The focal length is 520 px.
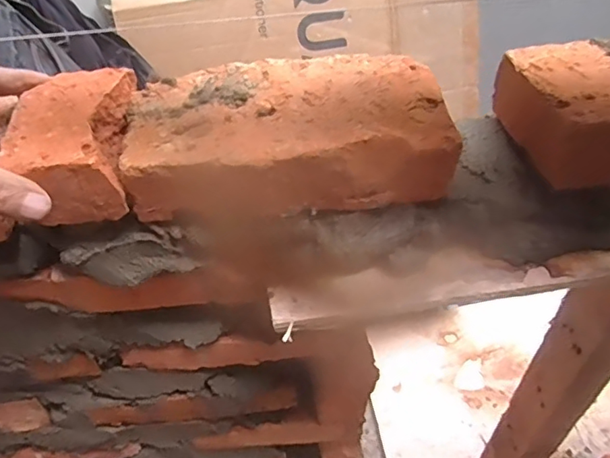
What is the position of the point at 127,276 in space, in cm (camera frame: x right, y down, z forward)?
(-11.6, 2.9, 33.3)

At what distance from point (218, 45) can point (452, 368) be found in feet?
3.28

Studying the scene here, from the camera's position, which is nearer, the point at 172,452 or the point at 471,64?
the point at 172,452

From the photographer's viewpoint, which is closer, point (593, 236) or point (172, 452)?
point (593, 236)

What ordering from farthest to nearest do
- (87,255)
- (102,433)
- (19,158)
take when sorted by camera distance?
(102,433) > (87,255) > (19,158)

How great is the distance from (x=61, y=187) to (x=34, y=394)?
0.837ft

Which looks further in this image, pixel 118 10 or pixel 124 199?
pixel 118 10

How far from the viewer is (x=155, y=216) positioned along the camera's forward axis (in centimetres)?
31.3

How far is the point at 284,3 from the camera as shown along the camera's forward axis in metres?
1.01

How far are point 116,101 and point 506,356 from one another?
4.385ft

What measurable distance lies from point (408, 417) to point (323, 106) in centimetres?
119.0

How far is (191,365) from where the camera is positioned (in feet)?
1.43

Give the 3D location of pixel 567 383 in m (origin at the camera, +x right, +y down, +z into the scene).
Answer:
(0.256, 0.149, 0.556)

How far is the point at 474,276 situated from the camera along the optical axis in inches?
13.63

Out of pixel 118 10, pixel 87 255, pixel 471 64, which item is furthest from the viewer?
pixel 471 64

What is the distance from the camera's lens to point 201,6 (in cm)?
99.0

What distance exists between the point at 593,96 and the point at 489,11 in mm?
843

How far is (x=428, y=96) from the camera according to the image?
319 mm

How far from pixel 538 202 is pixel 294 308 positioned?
0.560 feet

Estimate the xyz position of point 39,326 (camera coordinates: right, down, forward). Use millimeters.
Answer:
(-196, 70, 374)

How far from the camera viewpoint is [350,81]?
1.072 ft

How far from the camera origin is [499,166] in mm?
354

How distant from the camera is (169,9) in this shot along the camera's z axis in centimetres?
98.2
